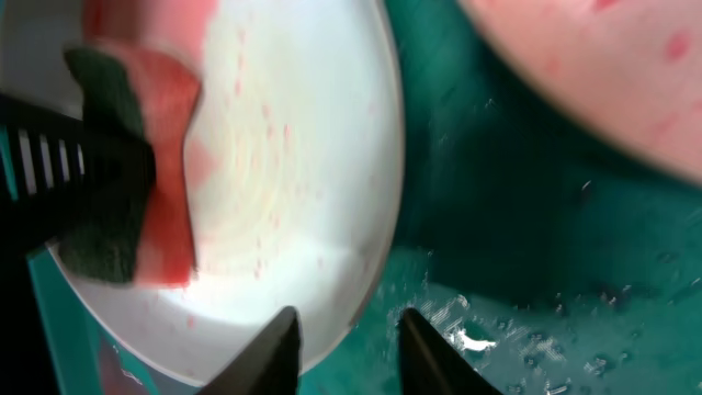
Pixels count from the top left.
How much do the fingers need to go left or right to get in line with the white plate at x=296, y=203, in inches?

Roughly 0.7 inches left for the white plate at x=296, y=203.

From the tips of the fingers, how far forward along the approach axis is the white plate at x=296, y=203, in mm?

Around 42 millimeters forward.

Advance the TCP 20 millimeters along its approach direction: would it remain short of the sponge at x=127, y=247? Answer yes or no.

Yes

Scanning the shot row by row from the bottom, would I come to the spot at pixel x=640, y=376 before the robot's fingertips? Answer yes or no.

Yes.

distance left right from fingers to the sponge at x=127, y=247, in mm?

Around 88 millimeters left.

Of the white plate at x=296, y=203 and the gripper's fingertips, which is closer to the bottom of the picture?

The gripper's fingertips are nearer the bottom of the picture than the white plate at x=296, y=203.

